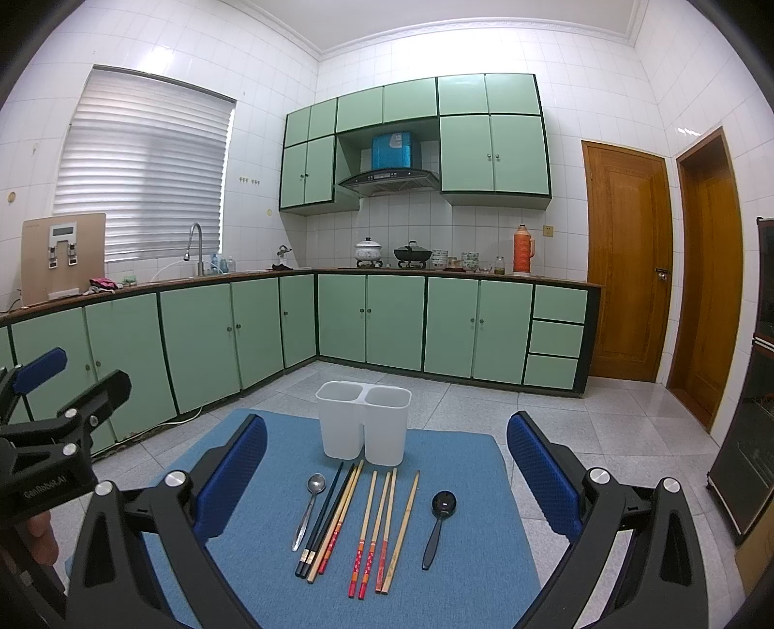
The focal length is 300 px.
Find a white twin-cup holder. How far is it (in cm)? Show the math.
Location: (358, 413)
Edges: (319, 417), (406, 428)
Size in pixels = √((406 − 319)² + (428 − 417)²) = 88 px
Real size ≈ 14.1 cm
Depth = focal length × real size / size in pixels = 300 × 14.1 / 88 = 48.1 cm
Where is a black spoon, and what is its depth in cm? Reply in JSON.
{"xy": [444, 503], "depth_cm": 36.3}
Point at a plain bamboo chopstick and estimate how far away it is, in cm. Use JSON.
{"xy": [393, 562], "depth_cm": 27.1}
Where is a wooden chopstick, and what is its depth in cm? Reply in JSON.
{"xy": [366, 516], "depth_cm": 34.6}
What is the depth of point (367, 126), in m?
2.02
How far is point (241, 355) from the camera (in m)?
1.71
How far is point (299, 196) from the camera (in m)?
2.42
